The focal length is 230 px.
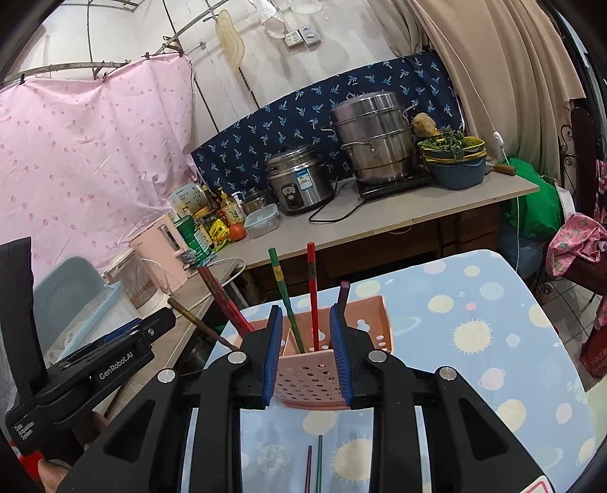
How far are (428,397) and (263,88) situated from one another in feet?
4.545

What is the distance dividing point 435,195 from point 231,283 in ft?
2.453

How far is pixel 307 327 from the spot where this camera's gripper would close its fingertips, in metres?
0.162

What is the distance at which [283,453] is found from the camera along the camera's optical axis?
24.1cm

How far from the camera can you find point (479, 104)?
655 mm

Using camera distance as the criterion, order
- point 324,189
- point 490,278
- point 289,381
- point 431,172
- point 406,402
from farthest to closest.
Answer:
point 324,189 → point 431,172 → point 490,278 → point 289,381 → point 406,402

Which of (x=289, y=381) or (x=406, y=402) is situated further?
(x=289, y=381)

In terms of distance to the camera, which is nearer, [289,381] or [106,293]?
[289,381]

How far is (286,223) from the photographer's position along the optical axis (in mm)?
948

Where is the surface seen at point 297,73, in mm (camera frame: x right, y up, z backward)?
(-40, 956, -968)

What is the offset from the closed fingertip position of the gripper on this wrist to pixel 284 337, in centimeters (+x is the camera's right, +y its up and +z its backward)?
(-2.8, -7.4, -17.1)

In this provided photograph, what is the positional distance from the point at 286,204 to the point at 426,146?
1.945ft

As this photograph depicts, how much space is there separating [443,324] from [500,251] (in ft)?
2.493

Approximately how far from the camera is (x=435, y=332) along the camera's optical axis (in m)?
0.317

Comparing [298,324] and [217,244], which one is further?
[217,244]

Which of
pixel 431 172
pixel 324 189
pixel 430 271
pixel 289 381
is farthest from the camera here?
pixel 324 189

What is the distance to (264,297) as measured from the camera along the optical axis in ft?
3.209

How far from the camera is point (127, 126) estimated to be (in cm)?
75.2

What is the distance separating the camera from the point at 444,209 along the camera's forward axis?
56.8cm

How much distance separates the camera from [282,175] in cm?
90.1

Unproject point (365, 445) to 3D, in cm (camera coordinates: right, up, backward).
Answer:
(7.6, -23.9, -21.6)

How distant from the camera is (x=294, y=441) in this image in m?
0.254

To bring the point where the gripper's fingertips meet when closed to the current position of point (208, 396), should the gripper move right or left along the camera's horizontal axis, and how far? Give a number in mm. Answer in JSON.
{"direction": "left", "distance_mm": 30}

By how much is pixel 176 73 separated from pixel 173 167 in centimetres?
59.2

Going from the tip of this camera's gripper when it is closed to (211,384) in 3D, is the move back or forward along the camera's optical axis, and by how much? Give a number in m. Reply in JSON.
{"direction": "back", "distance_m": 0.067}

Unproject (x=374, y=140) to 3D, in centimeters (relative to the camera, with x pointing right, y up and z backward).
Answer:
(22.9, 37.8, -68.8)

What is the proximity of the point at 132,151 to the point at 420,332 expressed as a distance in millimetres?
1258
